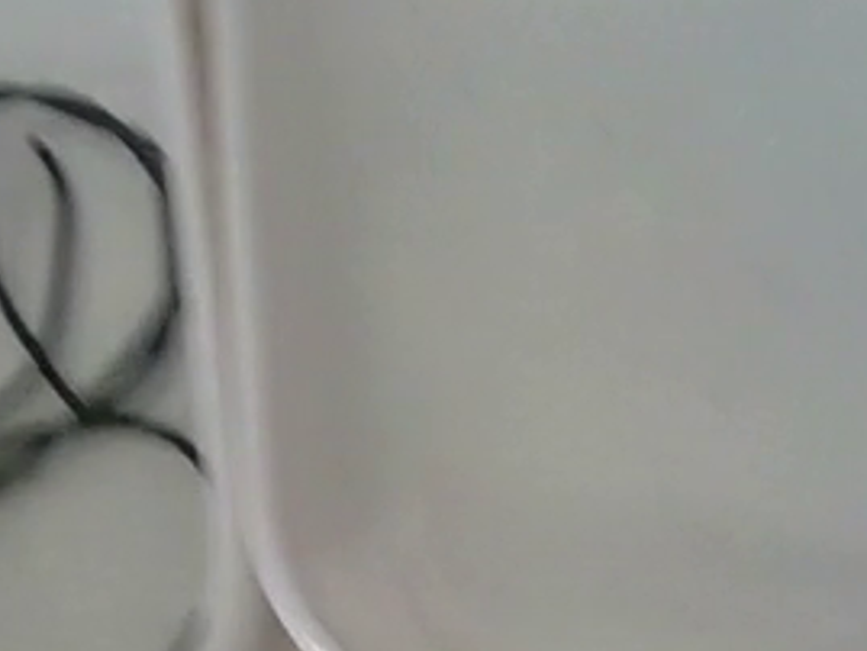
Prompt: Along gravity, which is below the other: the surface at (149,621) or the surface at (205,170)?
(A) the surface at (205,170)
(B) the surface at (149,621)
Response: B

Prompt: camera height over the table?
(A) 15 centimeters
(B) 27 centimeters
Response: B

